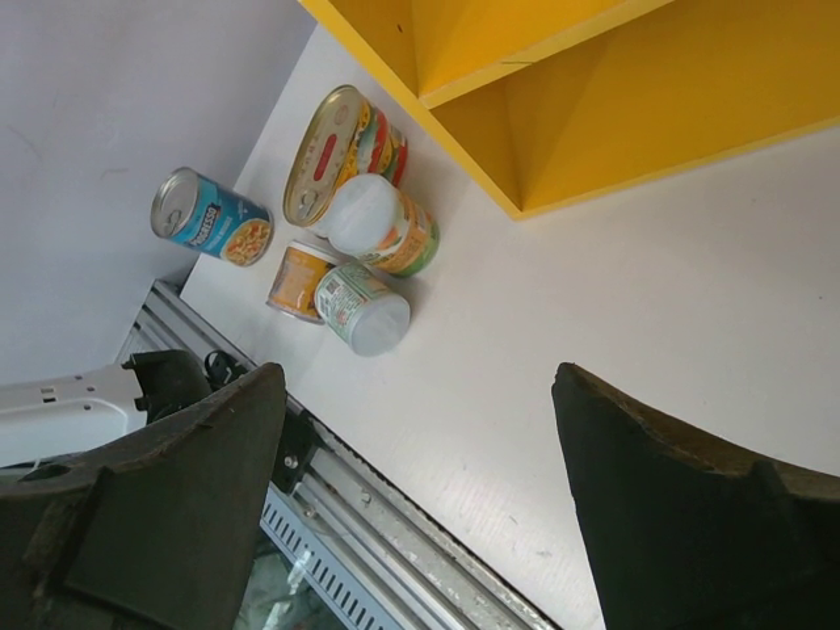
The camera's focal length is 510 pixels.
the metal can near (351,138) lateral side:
left
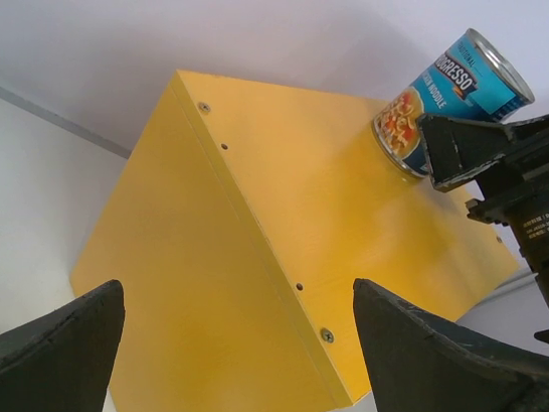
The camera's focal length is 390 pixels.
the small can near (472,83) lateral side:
right
